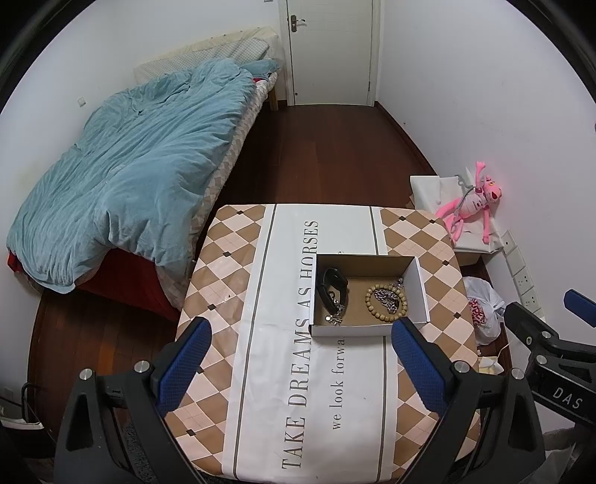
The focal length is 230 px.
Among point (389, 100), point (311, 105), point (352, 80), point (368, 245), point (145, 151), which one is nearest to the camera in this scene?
point (368, 245)

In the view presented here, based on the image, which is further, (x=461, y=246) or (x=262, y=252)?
(x=461, y=246)

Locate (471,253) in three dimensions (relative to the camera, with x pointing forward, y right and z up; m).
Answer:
(0.754, 0.717, -0.001)

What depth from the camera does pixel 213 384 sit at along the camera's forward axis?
0.313 m

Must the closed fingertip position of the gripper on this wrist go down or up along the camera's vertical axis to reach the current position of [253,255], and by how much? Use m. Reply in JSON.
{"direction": "up", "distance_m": 0.029}

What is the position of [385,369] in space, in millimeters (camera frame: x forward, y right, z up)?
(318, 140, -188)

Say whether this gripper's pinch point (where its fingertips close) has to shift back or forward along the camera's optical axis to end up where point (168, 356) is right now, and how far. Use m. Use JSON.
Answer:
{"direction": "back", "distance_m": 0.057}

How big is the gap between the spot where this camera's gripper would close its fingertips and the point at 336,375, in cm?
25.3

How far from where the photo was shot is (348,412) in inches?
11.12

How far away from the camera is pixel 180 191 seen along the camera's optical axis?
450 millimetres

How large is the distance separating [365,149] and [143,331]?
1.738 meters

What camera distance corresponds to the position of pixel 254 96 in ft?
3.561

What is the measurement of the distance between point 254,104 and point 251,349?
122.2 cm

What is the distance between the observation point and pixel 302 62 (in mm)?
1638

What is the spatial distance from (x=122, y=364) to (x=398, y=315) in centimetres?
108.0

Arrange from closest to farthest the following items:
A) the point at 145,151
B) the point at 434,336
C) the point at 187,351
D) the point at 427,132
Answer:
the point at 187,351 → the point at 434,336 → the point at 145,151 → the point at 427,132

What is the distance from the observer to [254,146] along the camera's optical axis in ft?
5.089

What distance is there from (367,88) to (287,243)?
7.548 feet

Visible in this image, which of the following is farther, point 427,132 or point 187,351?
point 427,132

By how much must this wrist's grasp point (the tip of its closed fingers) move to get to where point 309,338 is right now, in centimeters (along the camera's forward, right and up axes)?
(22.8, 1.7, -10.5)

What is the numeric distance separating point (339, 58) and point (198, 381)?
251.2 centimetres

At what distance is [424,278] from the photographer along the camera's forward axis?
40.6 cm

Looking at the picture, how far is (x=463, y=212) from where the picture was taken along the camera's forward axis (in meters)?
0.776

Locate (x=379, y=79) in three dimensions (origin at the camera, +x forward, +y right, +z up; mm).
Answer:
(1723, 820, 1770)

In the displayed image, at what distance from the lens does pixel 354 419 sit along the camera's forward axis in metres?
0.275

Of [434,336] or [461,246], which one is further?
[461,246]

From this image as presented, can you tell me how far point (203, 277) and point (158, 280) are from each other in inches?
6.55
